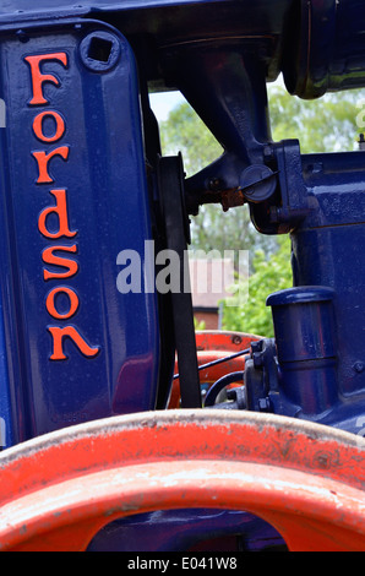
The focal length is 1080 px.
Work out how far the fordson lettering is from the camera's viewpoint. Answer in mm. Leave out the unit.
Answer: 1051
Width across the metal bolt at pixel (99, 52), please. Answer in mm. Leave out the unit.
Answer: 41
How long is the fordson lettering, measured along its longest visible side (mm)? Leave out the unit.
Answer: 297
